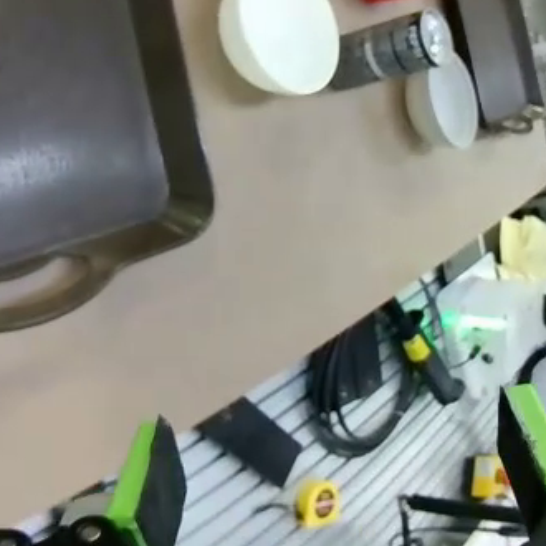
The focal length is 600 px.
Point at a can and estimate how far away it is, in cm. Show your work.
Pixel: (409, 43)
Endpoints: (380, 23), (397, 77)
Span in the image = sqrt((397 - 380)^2 + (77 - 23)^2) = 57 px
True span ≈ 4.8 cm
Depth = focal length * true span / span in the image = 600 * 4.8 / 57 = 50.5 cm
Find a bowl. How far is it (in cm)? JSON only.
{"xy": [277, 25], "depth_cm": 44.1}
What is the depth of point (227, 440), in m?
0.60
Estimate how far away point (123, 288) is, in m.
0.38
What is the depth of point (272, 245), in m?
0.49
